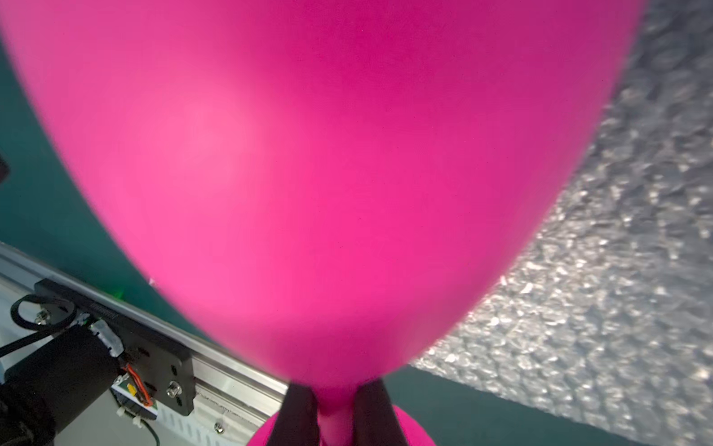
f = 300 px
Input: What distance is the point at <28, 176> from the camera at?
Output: Approximately 227 mm.
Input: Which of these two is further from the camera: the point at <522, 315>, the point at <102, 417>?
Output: The point at <102, 417> is more distant.
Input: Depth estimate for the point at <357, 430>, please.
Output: I'd say 70 mm.
